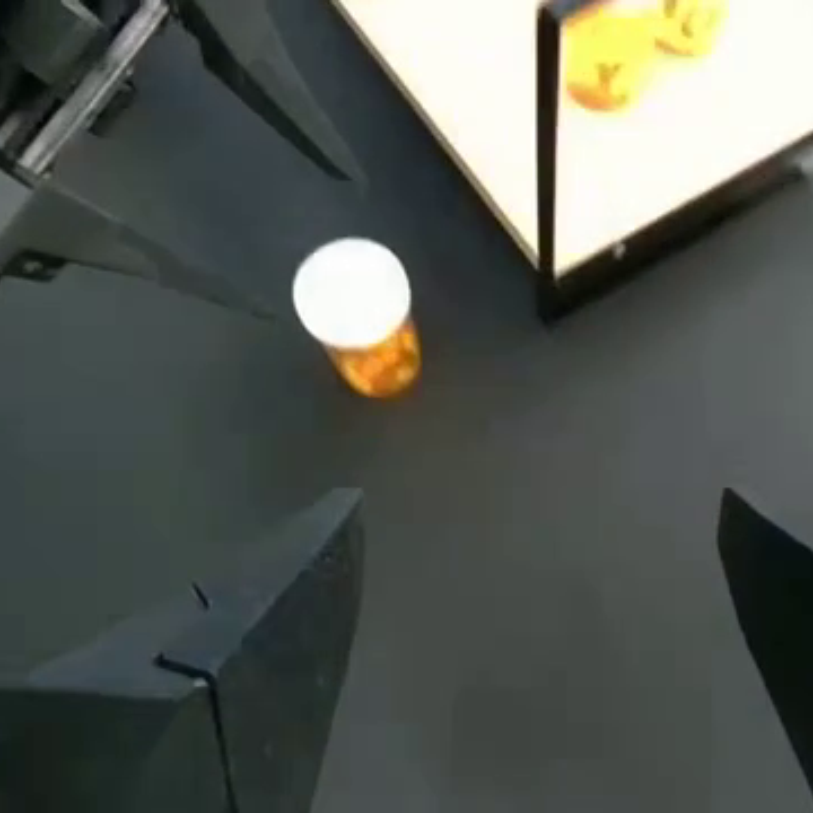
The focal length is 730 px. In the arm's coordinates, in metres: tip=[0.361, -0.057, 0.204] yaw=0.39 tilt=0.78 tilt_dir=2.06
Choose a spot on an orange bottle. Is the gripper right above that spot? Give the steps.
Orange bottle: pixel (362, 317)
Where the gripper would land: (568, 653)
Error right in the picture ~ -0.076 m
Error up in the picture ~ 0.119 m
Picture right, in the arm's axes = (cos(yaw), sin(yaw)) = (cos(0.39), sin(0.39)) = (0.925, 0.380)
Picture up, in the arm's axes = (-sin(yaw), cos(yaw)) = (-0.380, 0.925)
Move = error right * picture right + error up * picture up = -0.076 * (0.925, 0.380) + 0.119 * (-0.380, 0.925) = (-0.116, 0.081) m
Goal = tip + move = (0.361, -0.057) + (-0.116, 0.081) = (0.245, 0.024) m
Length of the move = sqrt((-0.116)**2 + 0.081**2) = 0.141 m
Lined up (within 0.02 m)? 0.141 >= 0.02, so no
